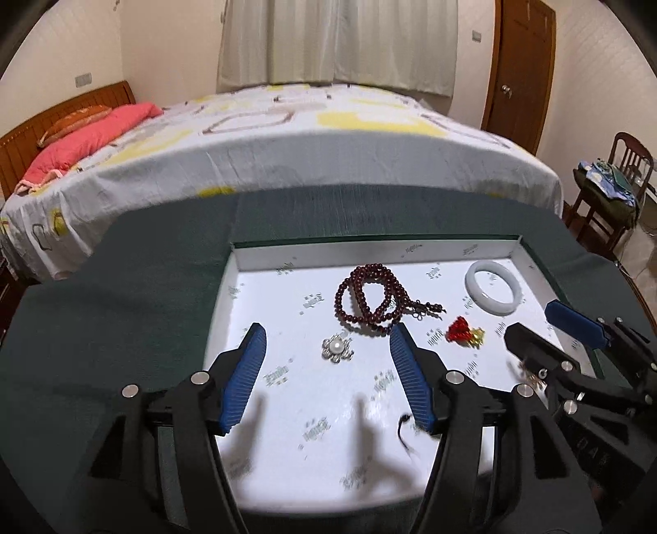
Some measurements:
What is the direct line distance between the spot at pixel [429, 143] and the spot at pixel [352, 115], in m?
0.211 meters

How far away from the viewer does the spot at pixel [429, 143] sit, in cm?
39.7 centimeters

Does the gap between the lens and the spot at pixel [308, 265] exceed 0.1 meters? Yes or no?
yes

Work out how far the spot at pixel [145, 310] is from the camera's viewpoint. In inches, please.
7.8 inches

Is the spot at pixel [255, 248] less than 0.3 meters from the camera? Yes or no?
yes

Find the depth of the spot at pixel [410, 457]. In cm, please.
12.3 centimeters

